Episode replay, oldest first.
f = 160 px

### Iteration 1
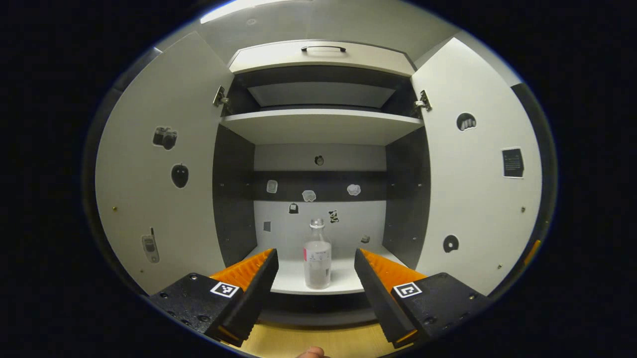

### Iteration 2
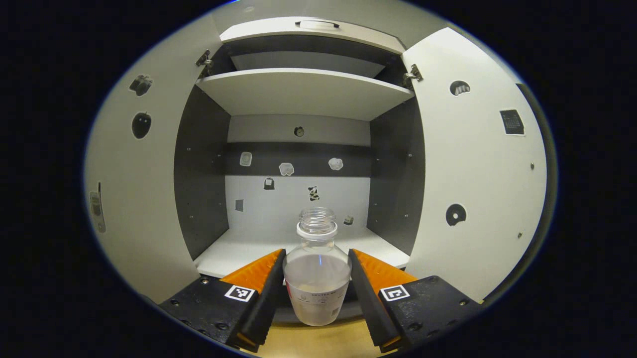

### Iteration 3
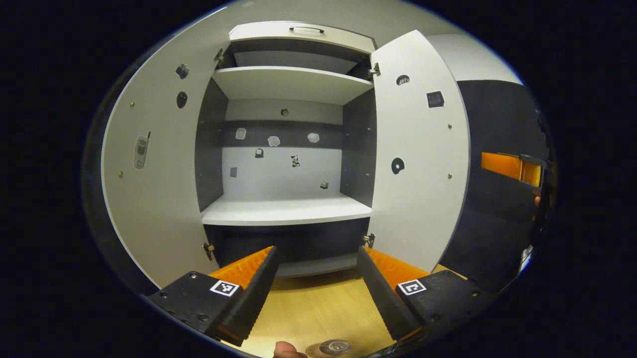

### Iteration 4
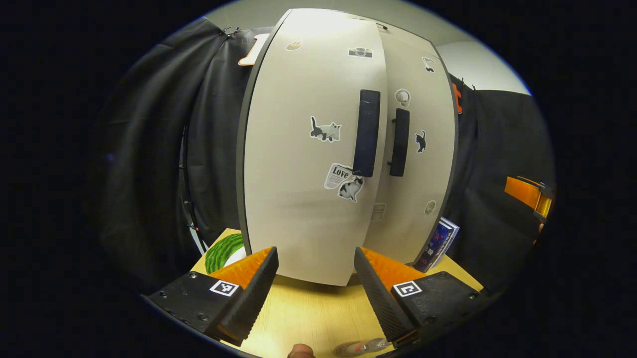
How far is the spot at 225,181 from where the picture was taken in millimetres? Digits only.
654

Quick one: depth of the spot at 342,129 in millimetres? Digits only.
215

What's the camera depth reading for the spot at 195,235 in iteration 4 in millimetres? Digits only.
645

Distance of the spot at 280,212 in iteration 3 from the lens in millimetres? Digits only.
390

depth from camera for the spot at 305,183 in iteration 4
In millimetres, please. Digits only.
243

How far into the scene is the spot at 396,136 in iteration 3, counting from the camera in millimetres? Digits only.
318

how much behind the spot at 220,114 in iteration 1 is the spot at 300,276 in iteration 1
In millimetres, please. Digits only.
57

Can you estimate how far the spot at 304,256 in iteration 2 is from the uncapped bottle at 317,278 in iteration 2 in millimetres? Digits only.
23

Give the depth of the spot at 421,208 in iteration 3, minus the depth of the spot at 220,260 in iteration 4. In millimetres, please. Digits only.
-116

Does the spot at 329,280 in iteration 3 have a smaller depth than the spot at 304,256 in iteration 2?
no

